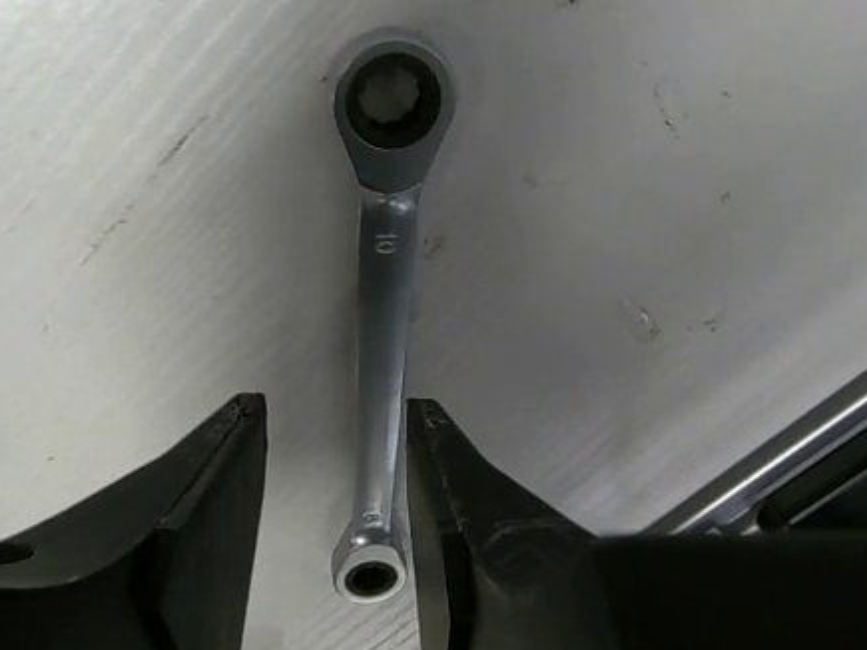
How far left or right of the fingertips is the wrench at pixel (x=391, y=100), in inches? Return JSON. Count left as positive.
Answer:
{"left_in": -0.4}
Tell me the along-axis distance from the gripper's tips to the wrench. Answer in inches. Return JSON.
Answer:
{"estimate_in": 1.3}
